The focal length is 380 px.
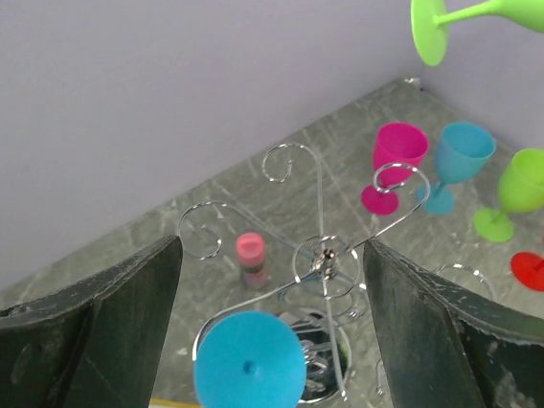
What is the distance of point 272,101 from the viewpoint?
0.729 meters

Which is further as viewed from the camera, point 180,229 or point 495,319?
point 180,229

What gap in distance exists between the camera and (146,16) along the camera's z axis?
0.475m

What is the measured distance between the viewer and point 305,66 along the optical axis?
0.720 m

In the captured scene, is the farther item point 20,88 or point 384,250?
point 20,88

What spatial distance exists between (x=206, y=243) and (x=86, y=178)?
0.227 meters

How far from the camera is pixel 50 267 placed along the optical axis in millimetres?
661

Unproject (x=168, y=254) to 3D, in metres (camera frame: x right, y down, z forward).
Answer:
(-0.036, 0.018, 0.132)

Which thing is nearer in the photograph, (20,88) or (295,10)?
(20,88)

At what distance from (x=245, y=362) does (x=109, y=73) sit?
42.4 cm

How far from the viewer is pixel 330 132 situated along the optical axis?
2.772ft

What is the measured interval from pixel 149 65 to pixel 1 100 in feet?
0.609

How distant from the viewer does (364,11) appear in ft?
2.333

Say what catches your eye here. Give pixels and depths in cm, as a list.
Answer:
- small pink bottle (249, 259): 54.0 cm

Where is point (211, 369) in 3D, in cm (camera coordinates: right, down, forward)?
(-4.0, 10.9, 24.7)

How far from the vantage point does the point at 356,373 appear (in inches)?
21.94

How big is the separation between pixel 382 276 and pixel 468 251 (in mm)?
637

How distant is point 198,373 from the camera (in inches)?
9.62
